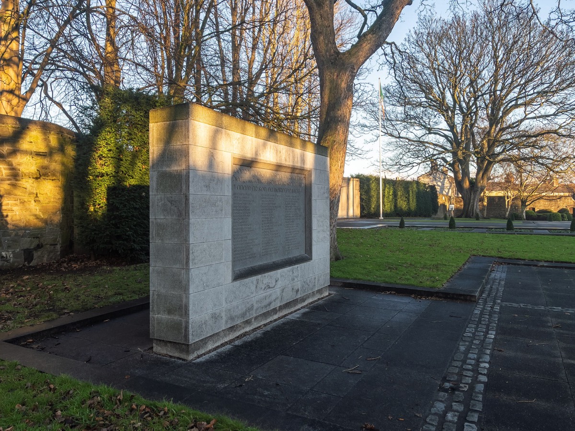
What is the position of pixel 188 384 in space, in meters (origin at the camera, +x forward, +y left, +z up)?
(3.73, 0.90, -1.53)

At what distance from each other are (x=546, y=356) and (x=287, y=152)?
412 centimetres

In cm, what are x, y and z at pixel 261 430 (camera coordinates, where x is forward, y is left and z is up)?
(290, 18, -151)

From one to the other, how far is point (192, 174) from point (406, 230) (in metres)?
20.4

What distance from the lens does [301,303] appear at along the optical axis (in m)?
6.71

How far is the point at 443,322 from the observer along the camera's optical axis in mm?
5957

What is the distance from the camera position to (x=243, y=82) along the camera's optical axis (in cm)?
1135

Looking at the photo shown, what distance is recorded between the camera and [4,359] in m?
4.11

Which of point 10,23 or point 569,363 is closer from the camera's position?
point 569,363

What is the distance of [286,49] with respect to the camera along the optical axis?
15734 mm

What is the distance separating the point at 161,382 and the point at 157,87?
33.6ft

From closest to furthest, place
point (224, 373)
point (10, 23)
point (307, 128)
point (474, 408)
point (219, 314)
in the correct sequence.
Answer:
1. point (474, 408)
2. point (224, 373)
3. point (219, 314)
4. point (10, 23)
5. point (307, 128)

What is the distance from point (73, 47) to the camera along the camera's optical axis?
996 cm

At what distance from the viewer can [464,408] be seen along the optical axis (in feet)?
11.1

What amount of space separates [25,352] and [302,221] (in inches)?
161

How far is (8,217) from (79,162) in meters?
2.02

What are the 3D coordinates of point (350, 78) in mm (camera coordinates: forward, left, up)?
(10539, -1611, 3509)

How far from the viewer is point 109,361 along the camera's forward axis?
4.30 metres

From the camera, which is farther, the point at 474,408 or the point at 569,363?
the point at 569,363

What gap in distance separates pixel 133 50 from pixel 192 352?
381 inches

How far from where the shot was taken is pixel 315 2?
410 inches

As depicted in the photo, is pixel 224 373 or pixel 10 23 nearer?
pixel 224 373

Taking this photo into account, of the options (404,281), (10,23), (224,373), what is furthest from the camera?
(10,23)
